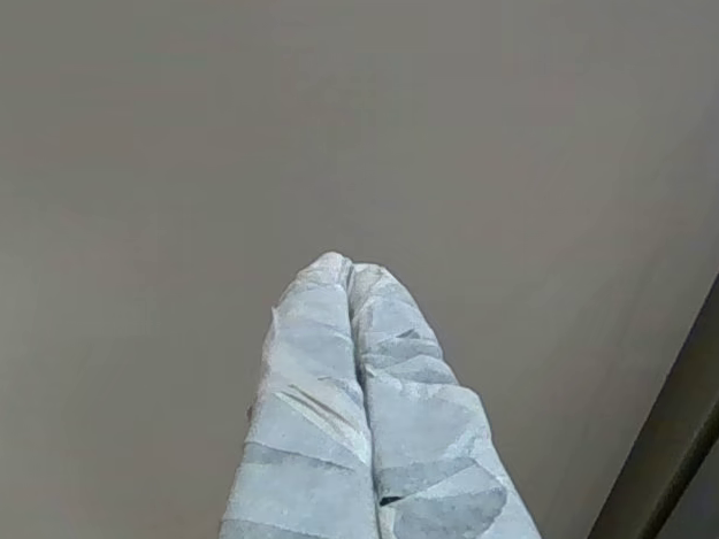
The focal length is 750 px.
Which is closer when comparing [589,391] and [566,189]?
[566,189]

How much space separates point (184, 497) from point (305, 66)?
0.254 m

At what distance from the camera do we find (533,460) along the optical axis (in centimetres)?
57.6

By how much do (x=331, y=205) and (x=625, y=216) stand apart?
0.598 feet

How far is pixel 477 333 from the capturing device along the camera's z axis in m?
0.434

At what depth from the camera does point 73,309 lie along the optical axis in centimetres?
30.2

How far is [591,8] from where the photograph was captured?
32.5 centimetres

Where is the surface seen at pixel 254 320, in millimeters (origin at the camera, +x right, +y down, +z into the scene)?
(-50, 24, 350)

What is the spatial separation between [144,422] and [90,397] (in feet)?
0.116

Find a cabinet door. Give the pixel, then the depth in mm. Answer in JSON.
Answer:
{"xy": [61, 192], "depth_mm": 270}

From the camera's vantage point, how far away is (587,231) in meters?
0.417

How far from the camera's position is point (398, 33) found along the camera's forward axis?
292 millimetres

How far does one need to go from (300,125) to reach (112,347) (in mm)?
128

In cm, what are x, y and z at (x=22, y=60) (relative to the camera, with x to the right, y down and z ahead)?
(-10.9, -6.8, 23.6)

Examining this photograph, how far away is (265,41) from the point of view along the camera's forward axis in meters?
0.270

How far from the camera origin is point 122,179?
0.277 meters

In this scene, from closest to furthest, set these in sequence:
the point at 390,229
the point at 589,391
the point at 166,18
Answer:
the point at 166,18
the point at 390,229
the point at 589,391

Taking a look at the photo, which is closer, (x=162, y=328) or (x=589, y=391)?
(x=162, y=328)
